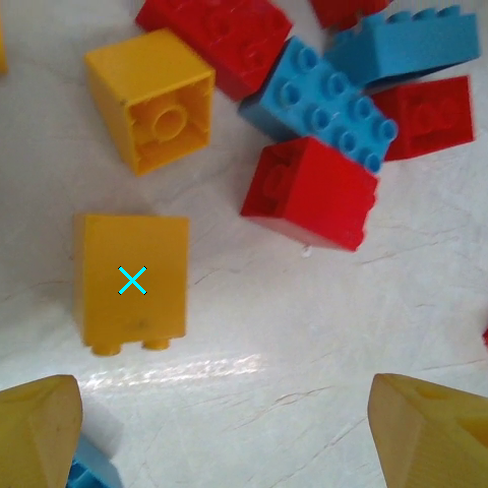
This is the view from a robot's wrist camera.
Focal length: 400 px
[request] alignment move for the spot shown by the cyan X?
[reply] left by 2.7 centimeters, up by 1.1 centimeters
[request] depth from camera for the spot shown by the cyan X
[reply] ~11.8 centimeters
